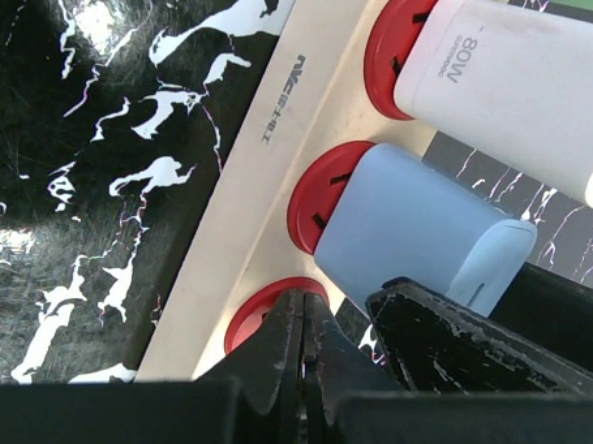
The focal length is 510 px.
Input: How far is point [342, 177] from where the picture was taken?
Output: 13.7 cm
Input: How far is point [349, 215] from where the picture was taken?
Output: 13.4 cm
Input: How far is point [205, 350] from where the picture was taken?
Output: 14.7 cm
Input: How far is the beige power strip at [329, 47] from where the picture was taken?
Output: 12.6 cm
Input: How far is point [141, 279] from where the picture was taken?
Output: 15.9 cm
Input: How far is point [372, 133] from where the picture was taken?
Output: 13.8 cm
